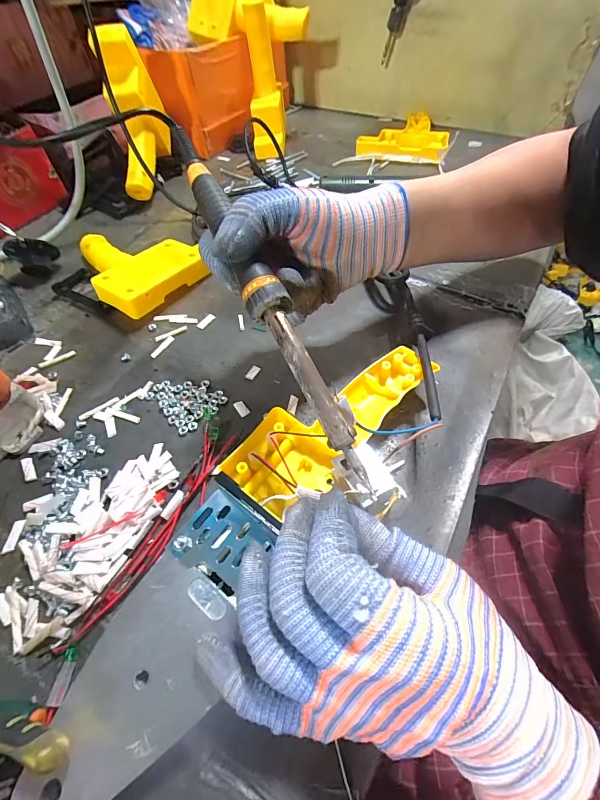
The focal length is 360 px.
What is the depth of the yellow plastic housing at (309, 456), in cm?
25.8
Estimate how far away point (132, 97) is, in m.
0.410
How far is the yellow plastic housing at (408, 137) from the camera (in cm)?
54.7
